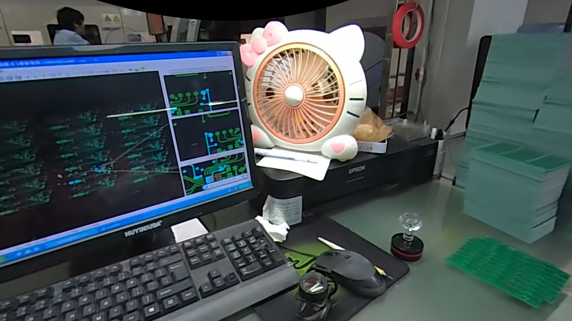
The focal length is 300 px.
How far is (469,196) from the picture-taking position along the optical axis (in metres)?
0.64

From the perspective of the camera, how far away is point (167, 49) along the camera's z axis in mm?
483

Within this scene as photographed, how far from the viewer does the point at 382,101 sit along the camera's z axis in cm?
92.3

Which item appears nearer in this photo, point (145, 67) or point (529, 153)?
point (145, 67)

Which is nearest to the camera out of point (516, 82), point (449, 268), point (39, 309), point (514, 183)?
point (39, 309)

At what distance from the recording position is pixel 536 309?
418 mm

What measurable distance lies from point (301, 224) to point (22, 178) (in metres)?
0.45

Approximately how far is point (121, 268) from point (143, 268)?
34 mm

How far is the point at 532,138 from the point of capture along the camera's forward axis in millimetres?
608

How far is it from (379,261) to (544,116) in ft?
1.45

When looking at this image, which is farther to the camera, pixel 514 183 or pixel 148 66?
pixel 514 183

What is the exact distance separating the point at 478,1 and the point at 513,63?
4.455 feet

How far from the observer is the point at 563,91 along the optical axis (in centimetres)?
55.9

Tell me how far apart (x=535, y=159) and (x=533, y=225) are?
0.14m

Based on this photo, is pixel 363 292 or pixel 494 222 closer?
pixel 363 292

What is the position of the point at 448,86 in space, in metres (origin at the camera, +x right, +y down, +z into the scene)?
(0.899, -0.413, 1.660)

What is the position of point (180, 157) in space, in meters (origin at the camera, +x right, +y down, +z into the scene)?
(-0.180, -0.005, 0.511)

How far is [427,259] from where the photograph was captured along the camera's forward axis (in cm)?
52.3

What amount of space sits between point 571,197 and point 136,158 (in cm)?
78.3

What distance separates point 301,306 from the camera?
0.42m

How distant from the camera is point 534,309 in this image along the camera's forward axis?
419mm

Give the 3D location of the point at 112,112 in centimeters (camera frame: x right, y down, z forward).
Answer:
(-25.7, -7.2, 44.5)

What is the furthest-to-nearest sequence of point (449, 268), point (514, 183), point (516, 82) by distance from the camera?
1. point (516, 82)
2. point (514, 183)
3. point (449, 268)
